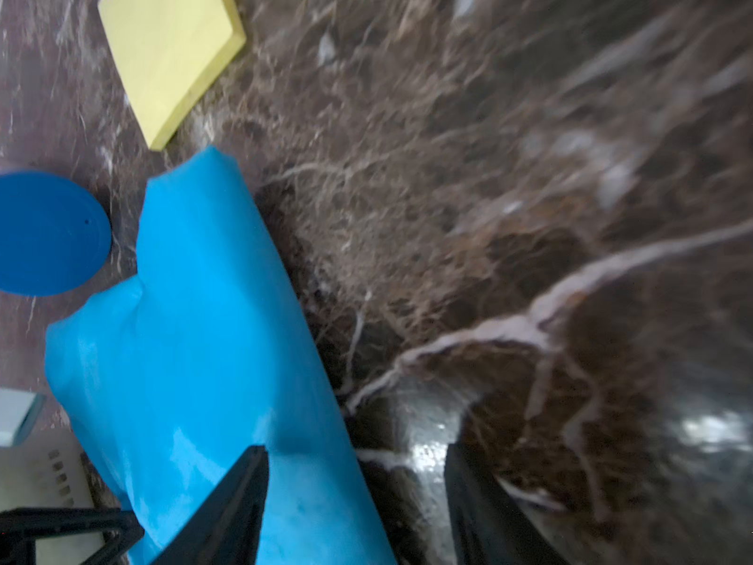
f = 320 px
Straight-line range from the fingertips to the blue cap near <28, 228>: 21 cm.
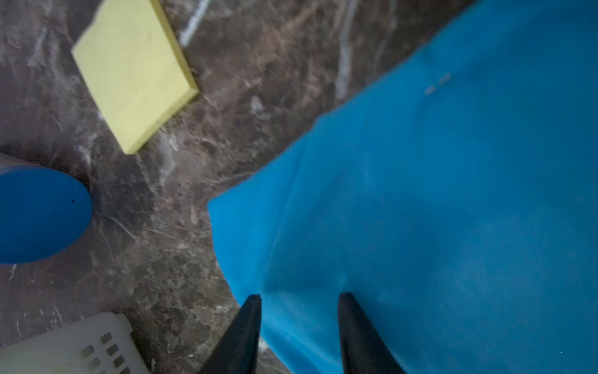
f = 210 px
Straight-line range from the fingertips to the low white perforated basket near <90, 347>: 19 cm.
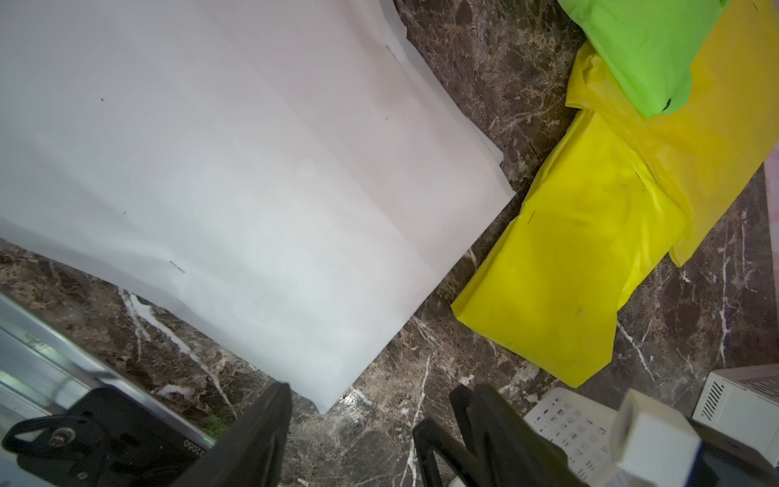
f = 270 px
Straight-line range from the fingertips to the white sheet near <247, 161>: 18 cm.
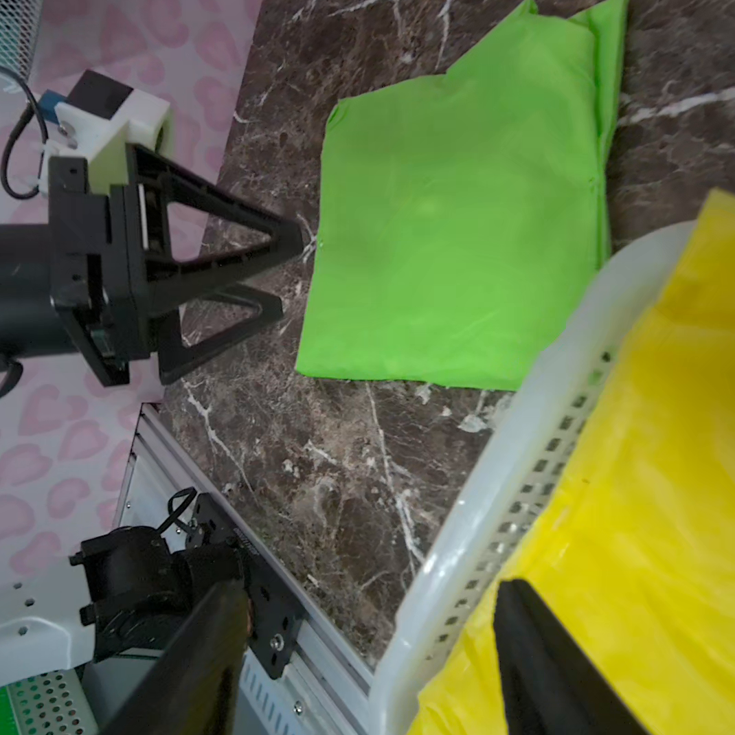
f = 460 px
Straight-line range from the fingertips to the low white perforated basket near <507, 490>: 12 cm.
